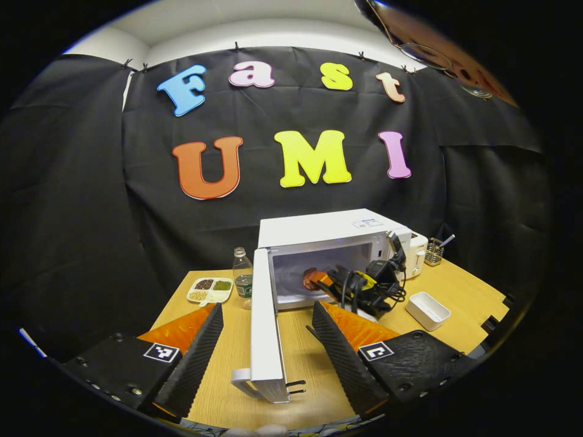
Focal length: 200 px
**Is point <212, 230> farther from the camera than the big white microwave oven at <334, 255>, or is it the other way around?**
Probably point <212, 230>.

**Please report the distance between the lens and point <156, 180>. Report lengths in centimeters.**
That's 66.3 centimeters.

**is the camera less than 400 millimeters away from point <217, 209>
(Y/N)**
N

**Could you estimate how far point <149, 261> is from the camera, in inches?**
27.1 inches.

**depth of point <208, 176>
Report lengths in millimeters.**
Its depth is about 737 millimeters.

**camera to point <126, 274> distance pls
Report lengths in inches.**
That's 22.1 inches.

